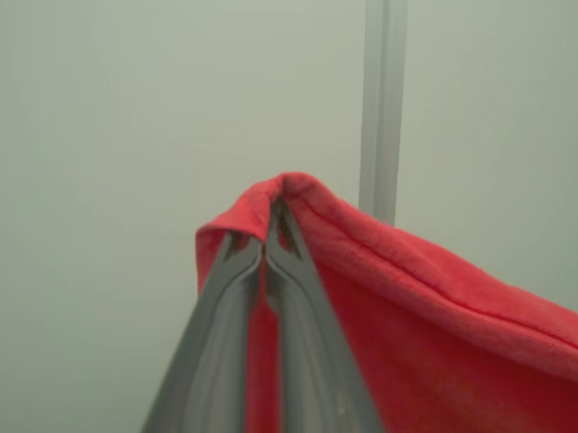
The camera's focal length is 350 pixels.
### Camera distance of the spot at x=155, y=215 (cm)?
I'd estimate 48.7 cm.

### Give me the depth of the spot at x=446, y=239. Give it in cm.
66.3 cm, roughly.

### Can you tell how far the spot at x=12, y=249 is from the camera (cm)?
Close to 44.0 cm.

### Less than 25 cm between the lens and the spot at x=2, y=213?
No.

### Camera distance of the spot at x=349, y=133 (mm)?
541 mm.

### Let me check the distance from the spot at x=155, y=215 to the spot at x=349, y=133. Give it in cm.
Just about 31.6 cm.

